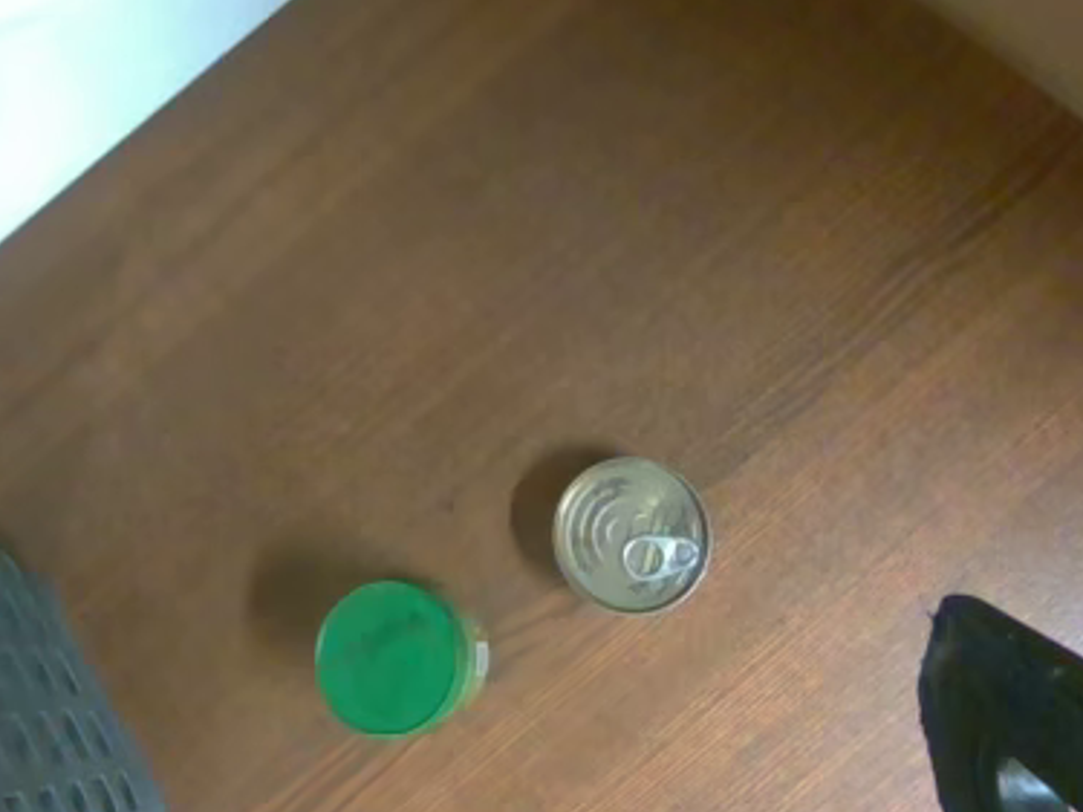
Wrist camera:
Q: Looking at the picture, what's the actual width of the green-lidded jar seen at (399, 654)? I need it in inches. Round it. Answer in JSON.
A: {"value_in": 3}
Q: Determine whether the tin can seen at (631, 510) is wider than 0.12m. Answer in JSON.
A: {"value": false}
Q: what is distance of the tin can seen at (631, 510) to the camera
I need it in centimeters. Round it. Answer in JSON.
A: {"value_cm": 46}
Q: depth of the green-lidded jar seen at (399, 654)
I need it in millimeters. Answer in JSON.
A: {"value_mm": 413}
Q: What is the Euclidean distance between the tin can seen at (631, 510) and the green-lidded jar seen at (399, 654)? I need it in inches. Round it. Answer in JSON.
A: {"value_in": 5}
